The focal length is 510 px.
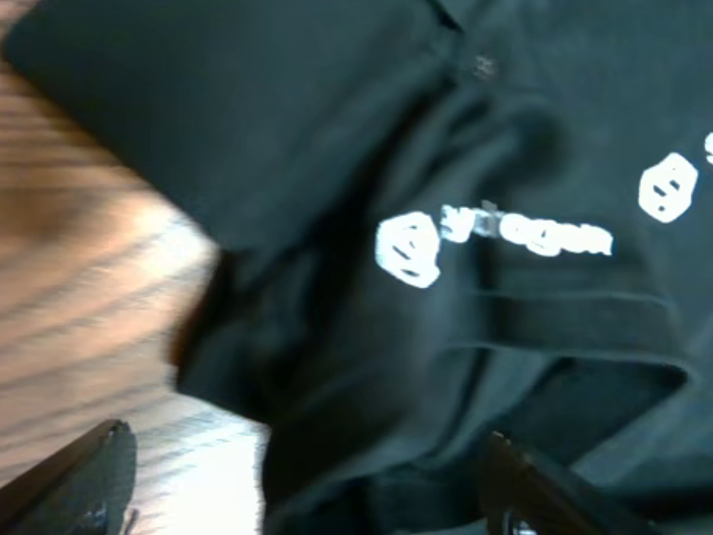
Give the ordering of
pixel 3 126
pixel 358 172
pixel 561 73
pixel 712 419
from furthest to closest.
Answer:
pixel 712 419, pixel 561 73, pixel 358 172, pixel 3 126

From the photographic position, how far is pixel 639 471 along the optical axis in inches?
8.65

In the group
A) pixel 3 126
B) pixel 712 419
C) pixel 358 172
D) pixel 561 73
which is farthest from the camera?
pixel 712 419

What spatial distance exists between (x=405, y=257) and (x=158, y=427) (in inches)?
3.49

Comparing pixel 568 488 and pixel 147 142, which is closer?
pixel 568 488

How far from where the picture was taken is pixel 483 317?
0.134 meters

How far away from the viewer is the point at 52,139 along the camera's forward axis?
4.71 inches

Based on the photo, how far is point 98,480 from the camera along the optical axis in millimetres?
76

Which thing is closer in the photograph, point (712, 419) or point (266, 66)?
point (266, 66)

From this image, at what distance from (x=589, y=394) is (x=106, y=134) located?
6.32 inches

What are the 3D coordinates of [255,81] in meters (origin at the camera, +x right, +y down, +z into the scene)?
(-0.026, -0.049, 0.131)

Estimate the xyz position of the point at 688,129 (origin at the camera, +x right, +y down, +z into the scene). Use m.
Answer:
(0.119, -0.050, 0.193)

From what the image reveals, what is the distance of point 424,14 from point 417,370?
0.100 m

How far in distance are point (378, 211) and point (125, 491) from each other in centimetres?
8.1

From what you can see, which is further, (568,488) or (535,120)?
(535,120)

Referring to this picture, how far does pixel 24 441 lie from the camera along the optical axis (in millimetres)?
132

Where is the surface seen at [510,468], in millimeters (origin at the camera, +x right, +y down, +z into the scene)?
(24, 32, 84)

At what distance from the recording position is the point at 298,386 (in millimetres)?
120

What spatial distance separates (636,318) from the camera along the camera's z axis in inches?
5.57

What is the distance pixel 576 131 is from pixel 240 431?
0.470ft

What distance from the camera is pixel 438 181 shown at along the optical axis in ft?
0.445

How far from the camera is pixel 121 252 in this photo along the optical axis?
0.430ft

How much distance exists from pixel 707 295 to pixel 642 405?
0.248 feet
